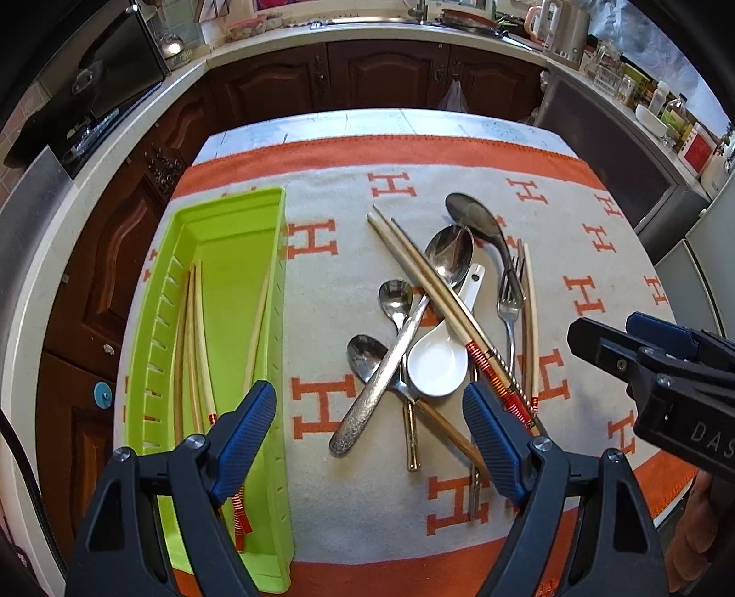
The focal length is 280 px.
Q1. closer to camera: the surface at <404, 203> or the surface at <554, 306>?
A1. the surface at <554, 306>

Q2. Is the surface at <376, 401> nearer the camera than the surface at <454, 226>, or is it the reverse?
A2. the surface at <376, 401>

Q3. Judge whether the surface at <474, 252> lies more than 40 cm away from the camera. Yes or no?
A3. no

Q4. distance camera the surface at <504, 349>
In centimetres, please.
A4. 20.5 cm

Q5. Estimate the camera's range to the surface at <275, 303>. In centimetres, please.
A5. 19.1 cm

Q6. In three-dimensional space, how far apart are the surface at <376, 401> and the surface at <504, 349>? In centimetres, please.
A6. 11.0 cm

